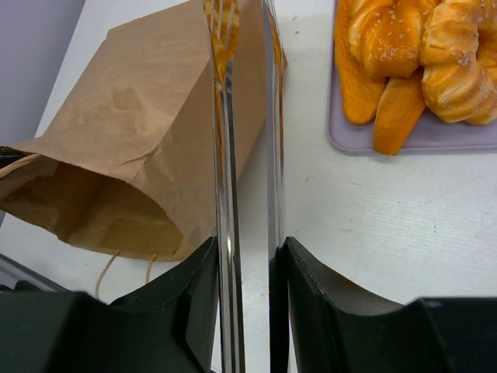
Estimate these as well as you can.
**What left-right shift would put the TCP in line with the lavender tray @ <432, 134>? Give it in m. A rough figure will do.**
0.21 to the right

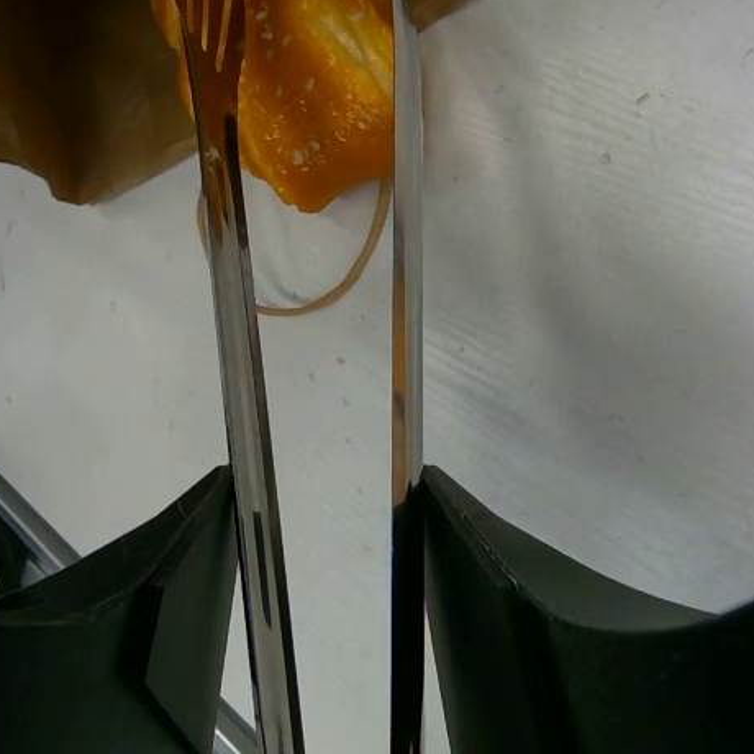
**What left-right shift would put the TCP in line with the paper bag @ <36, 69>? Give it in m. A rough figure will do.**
0.13 to the left

